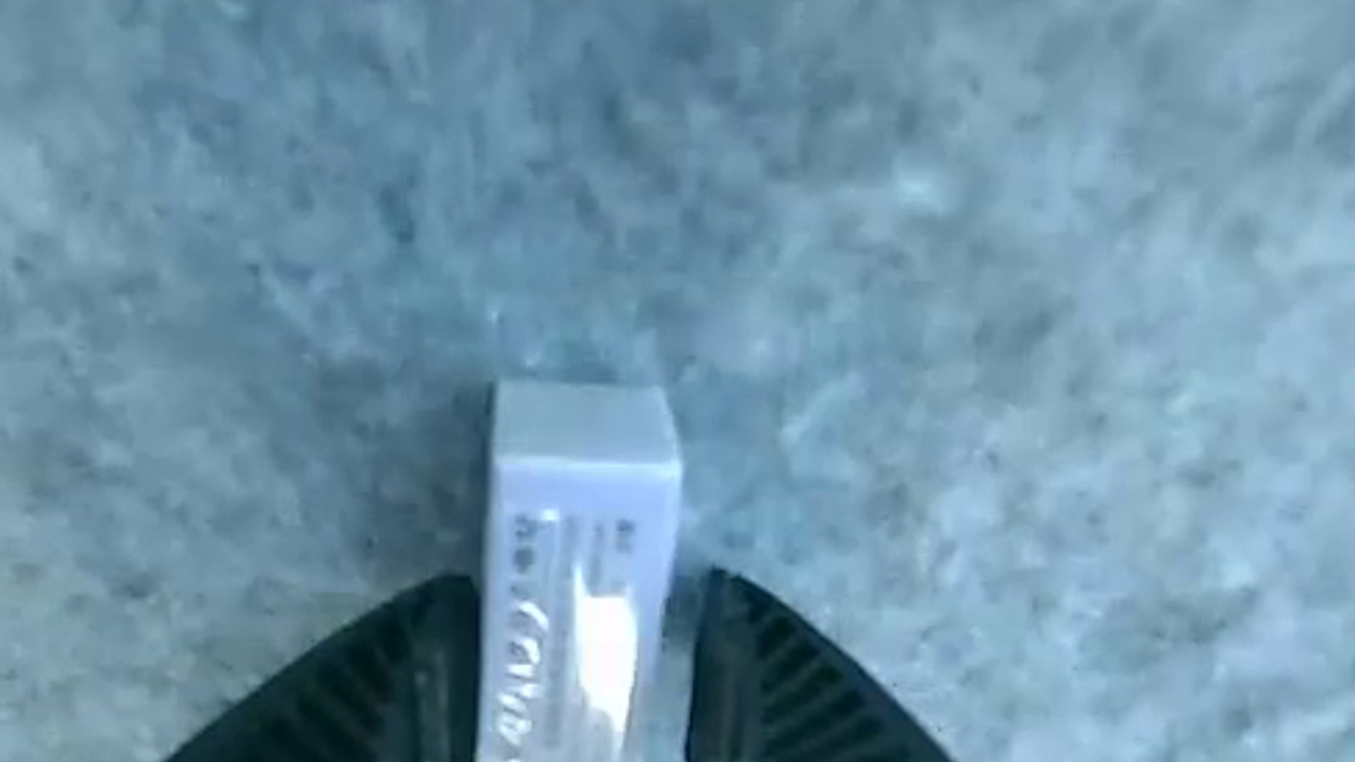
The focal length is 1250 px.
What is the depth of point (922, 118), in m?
0.102
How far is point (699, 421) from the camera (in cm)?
11.3
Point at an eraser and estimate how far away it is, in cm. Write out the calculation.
Pixel: (577, 710)
Endpoints: (480, 684), (646, 694)
Size in the image = √((646 − 480)² + (694 − 684)²) = 166 px
Physical size ≈ 1.3 cm
Depth = focal length × physical size / size in the image = 1250 × 1.3 / 166 = 9.8 cm
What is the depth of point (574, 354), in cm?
11.1
